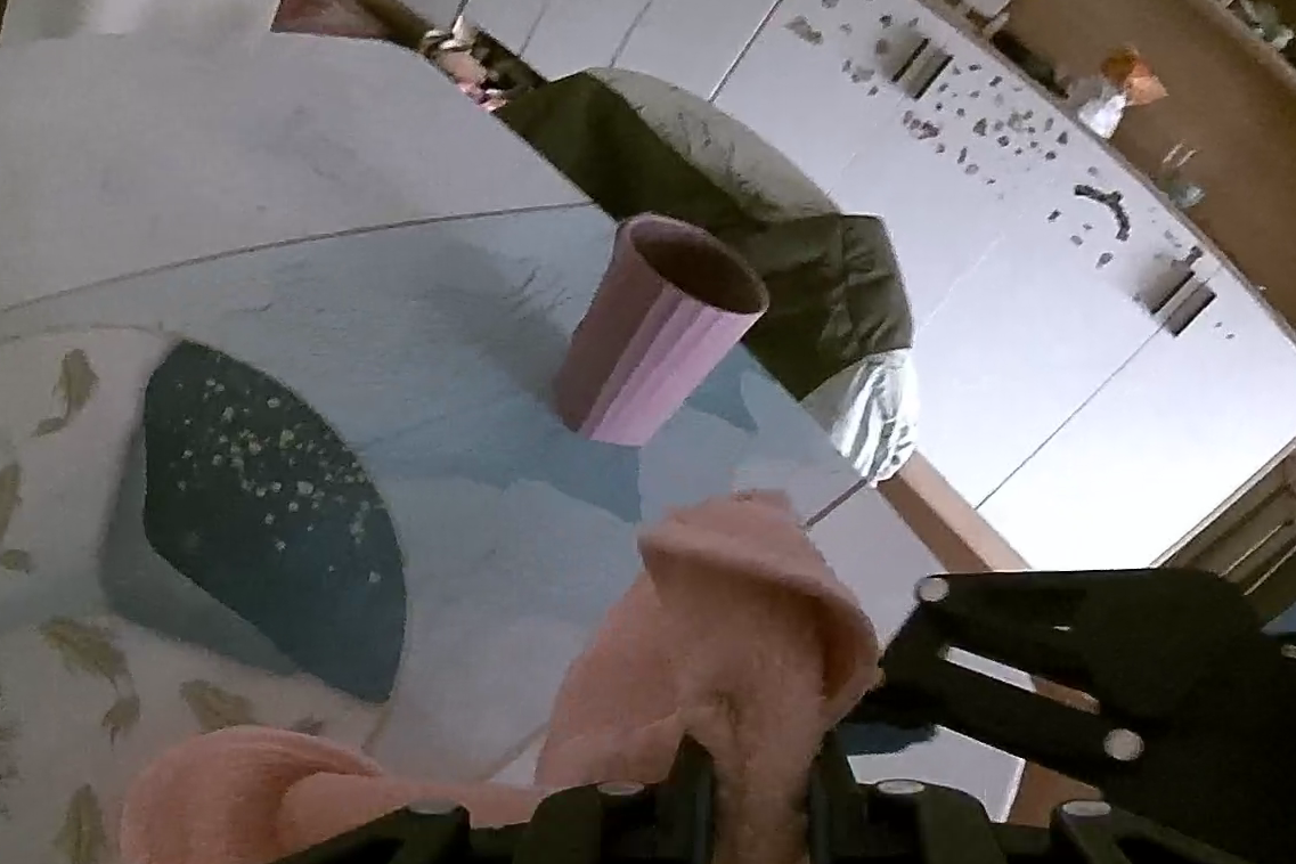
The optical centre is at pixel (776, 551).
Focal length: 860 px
1. position of the ribbed pink cup wrt camera, x right, y down, z forward, units centimetres?
(-3.7, -10.7, 36.5)
